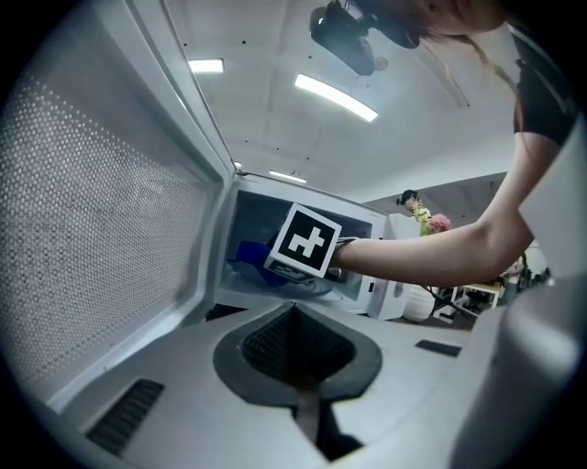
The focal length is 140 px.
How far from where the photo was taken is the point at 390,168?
262.6cm

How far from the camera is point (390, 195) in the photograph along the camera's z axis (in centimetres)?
263.7

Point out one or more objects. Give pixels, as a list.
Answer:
- open door (91, 229)

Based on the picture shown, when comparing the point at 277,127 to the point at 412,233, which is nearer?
the point at 412,233

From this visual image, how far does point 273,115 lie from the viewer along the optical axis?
9.366 ft

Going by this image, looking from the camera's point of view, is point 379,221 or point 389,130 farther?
point 389,130

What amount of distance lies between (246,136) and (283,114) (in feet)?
5.234

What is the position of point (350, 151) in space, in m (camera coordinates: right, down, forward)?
(1.711, -2.456, 3.569)

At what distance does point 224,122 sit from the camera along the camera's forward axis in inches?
122.26

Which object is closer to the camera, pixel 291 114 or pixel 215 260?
pixel 215 260

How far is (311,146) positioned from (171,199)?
15.000ft

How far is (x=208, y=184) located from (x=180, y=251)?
0.281ft

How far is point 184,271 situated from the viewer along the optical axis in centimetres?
13.4

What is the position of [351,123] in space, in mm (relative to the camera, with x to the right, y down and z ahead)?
(1378, -2617, 2589)

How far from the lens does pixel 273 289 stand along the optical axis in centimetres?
27.4

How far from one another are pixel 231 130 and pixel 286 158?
2075 millimetres

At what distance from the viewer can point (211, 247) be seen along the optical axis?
17.5 centimetres

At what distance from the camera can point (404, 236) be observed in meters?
0.265
